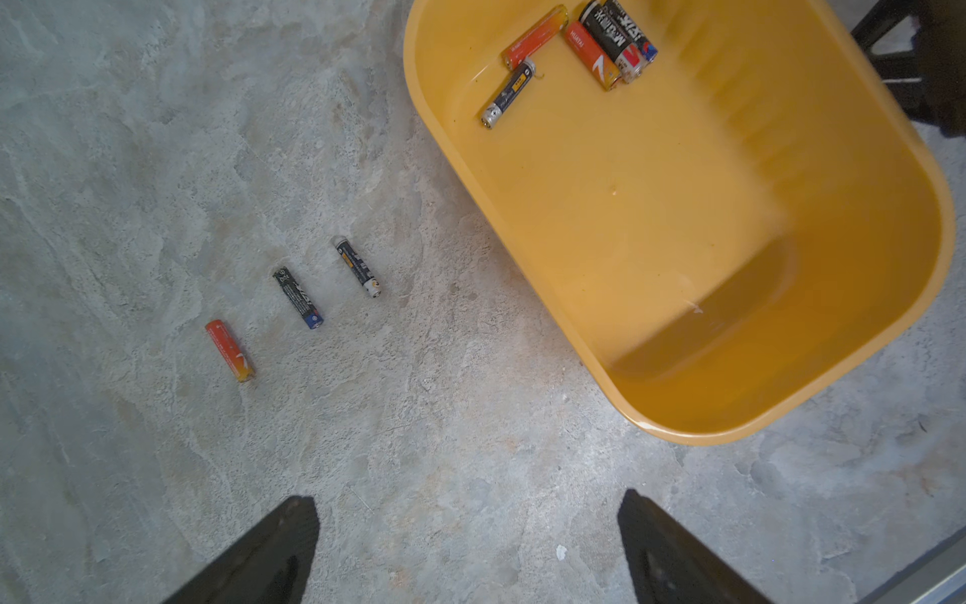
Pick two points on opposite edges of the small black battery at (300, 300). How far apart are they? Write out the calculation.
Actual span ≈ 4.4 cm
Opposite edges: (278, 269), (318, 325)
Span in pixels = sqrt((318 - 278)^2 + (325 - 269)^2) = 69 px
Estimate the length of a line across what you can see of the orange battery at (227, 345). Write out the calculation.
Actual span ≈ 4.4 cm
Opposite edges: (212, 321), (248, 379)
Span in pixels = sqrt((248 - 212)^2 + (379 - 321)^2) = 68 px
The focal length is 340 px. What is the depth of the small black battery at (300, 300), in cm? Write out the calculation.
Depth = focal length * actual span / span in pixels = 340 * 4.4 / 69 = 21.7 cm
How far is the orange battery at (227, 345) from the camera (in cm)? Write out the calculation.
Depth = focal length * actual span / span in pixels = 340 * 4.4 / 68 = 22.0 cm
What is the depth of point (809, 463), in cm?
20.8
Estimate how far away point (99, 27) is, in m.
0.23
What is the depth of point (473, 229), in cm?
21.8
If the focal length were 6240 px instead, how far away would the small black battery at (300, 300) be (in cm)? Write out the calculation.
Depth = focal length * actual span / span in pixels = 6240 * 4.4 / 69 = 397.9 cm
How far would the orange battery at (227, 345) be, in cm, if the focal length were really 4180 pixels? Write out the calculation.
Depth = focal length * actual span / span in pixels = 4180 * 4.4 / 68 = 270.5 cm
